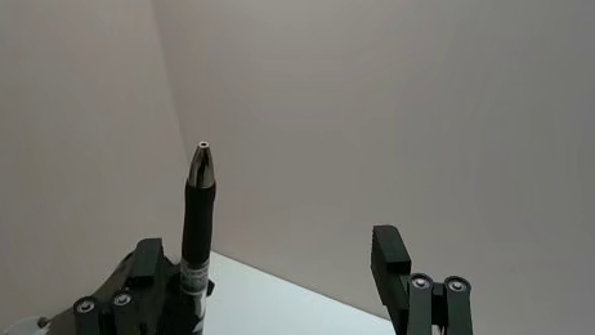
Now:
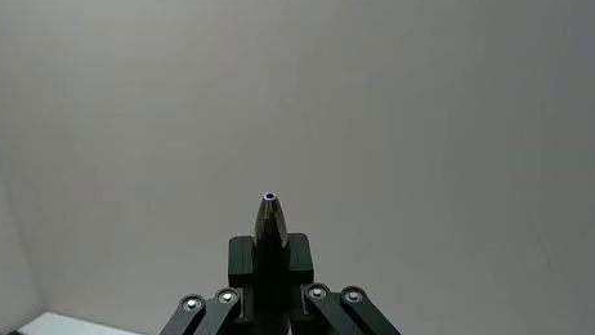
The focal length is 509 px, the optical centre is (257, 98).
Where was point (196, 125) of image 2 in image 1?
[332, 92]
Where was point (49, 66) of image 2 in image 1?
[204, 32]
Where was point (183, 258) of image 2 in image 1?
[312, 215]
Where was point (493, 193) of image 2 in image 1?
out of view
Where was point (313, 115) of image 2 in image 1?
[448, 87]
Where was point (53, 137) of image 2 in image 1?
[203, 96]
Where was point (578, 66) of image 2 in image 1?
out of view
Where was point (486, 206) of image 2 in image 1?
out of view
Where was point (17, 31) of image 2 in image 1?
[179, 0]
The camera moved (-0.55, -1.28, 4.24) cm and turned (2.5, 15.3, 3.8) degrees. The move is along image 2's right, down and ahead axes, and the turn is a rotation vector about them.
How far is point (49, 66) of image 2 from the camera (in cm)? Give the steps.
In image 1: (204, 32)
Lens distortion: small
Without the rotation = (204, 32) rotated by (-2.5, -15.3, -3.8) degrees = (56, 59)
Disparity in x = 56 - 49 = 7 px, too small to triangulate
Depth ≈ 75.6 cm
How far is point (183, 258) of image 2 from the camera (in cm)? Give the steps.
In image 1: (312, 215)
Lens distortion: small
Without the rotation = (312, 215) rotated by (-2.5, -15.3, -3.8) degrees = (184, 240)
Disparity in y = 240 - 258 = -18 px
Pixels from centre = 240 - 98 = 142 px
Depth = (focal length * move down - pixels from centre * move ahead) / disparity = (509 * (-1.28) - 142 * 4.24) / (-18) = (-651.52 - 602.08) / (-18) = -1253.6 / (-18) = 69.6 cm
